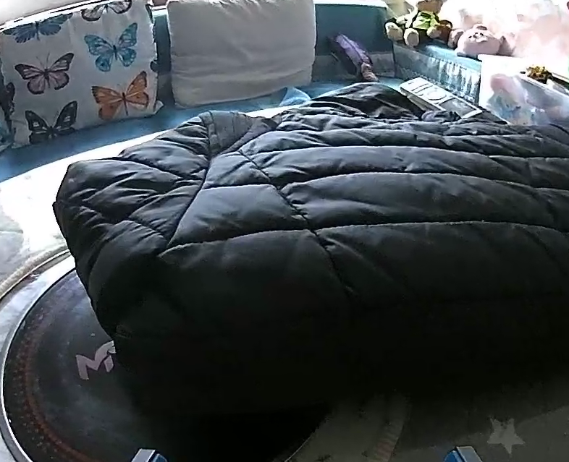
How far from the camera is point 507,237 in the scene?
0.195 m

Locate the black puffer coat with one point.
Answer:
(376, 236)

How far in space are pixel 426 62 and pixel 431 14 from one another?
0.377 metres

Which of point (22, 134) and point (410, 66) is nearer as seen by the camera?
point (22, 134)

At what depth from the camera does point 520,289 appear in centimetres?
18.6

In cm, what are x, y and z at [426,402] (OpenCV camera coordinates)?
(7.5, 8.8, 21.3)

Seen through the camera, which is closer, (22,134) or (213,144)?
(213,144)

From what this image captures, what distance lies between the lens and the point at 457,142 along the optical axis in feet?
0.868

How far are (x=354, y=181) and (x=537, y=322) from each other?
4.45 inches

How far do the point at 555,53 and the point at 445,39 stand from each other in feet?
2.245

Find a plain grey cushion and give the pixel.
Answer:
(242, 37)

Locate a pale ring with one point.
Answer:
(72, 410)

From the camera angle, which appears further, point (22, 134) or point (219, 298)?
point (22, 134)

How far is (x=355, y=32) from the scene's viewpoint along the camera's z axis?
7.706 ft

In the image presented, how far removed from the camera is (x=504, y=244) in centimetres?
19.2

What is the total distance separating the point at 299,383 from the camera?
0.175 metres

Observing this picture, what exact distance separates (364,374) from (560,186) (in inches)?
6.97

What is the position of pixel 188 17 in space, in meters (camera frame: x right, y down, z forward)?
(-0.431, -0.990, 1.843)

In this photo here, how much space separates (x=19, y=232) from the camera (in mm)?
364

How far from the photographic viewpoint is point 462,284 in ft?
0.595
